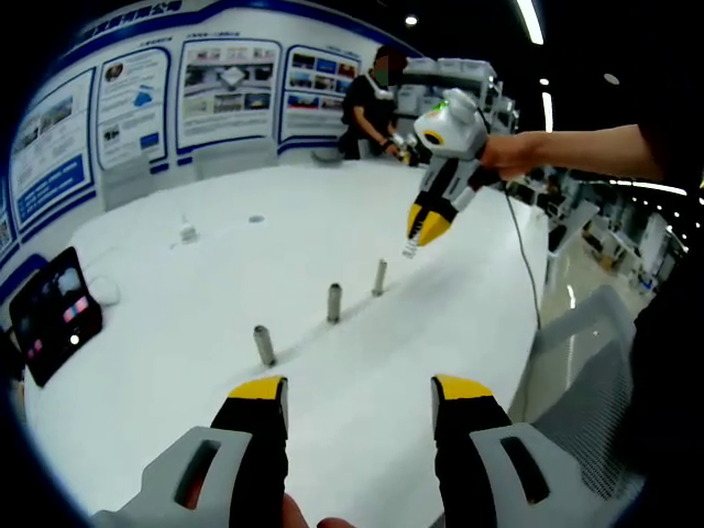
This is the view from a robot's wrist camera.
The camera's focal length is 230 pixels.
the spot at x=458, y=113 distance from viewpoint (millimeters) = 194
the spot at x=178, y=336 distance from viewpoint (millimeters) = 226
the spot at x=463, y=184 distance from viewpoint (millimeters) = 240
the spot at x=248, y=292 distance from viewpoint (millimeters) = 313
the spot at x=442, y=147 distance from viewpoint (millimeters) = 242
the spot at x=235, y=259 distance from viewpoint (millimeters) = 374
